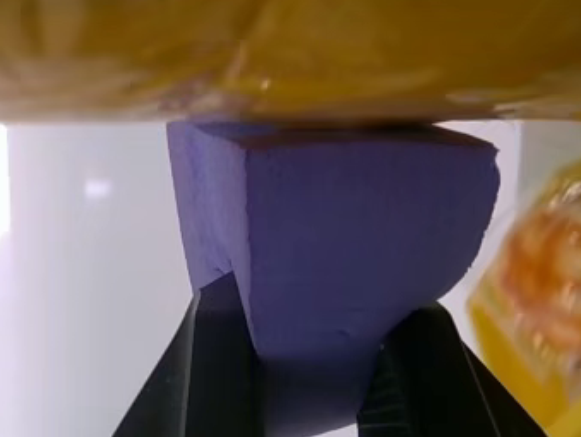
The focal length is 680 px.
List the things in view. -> Purple block-like object, black gripper fingers, shiny yellow-brown material, yellow and orange item, white surface
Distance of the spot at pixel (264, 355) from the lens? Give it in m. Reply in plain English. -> The range from the camera to the spot at pixel (264, 355) is 0.072 meters.
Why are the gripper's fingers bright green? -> They aren't green; the fingers are black.
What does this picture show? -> A close-up of a purple block-like object between black gripper fingers, with shiny yellow-brown material across the top and a yellow item with an orange picture on the right, over a white surface.
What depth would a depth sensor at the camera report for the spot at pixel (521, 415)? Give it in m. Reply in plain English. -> The camera sees the spot at pixel (521, 415) at a depth of 0.070 meters.
